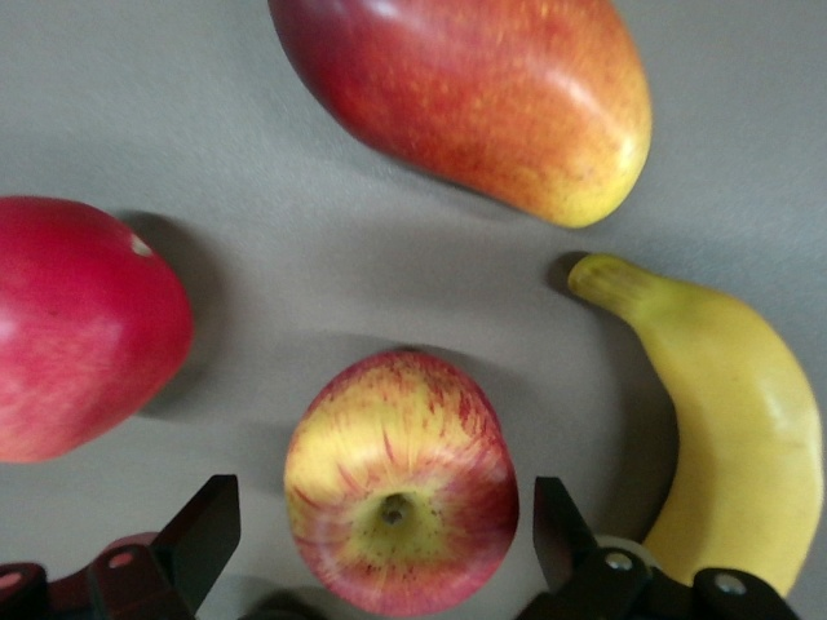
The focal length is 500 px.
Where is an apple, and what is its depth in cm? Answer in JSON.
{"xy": [401, 481], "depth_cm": 12.9}
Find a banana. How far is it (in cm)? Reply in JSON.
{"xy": [742, 506], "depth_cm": 15.8}
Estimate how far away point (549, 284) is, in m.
0.184
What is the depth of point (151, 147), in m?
0.179
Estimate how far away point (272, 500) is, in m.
0.203
